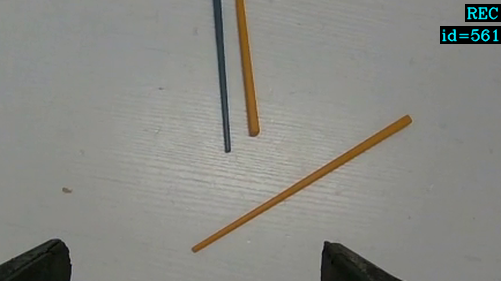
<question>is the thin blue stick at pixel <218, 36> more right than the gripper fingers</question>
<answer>Yes</answer>
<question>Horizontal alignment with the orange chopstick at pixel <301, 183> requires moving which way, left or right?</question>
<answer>Right</answer>
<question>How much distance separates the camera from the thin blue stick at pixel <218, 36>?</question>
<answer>Around 33.9 centimeters</answer>
